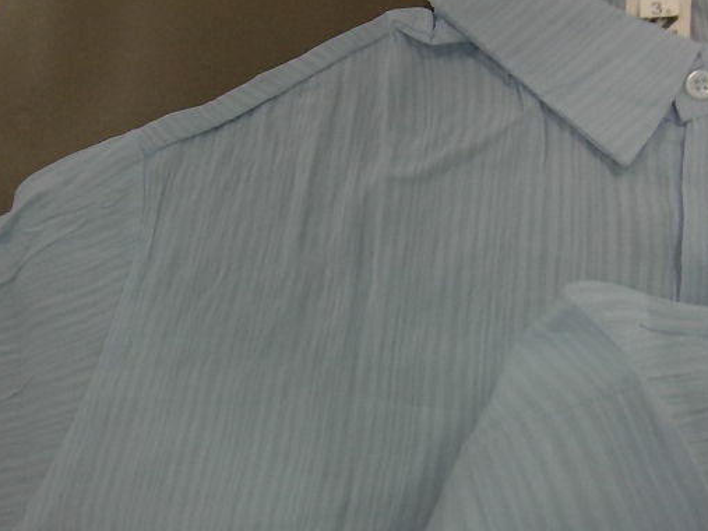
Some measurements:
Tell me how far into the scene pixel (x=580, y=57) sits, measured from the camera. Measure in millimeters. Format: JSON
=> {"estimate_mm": 279}
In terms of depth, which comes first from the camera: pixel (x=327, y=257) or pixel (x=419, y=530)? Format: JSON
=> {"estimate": "pixel (x=419, y=530)"}
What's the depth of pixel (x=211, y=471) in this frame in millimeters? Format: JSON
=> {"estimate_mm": 263}
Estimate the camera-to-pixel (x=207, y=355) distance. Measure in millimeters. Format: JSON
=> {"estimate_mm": 280}
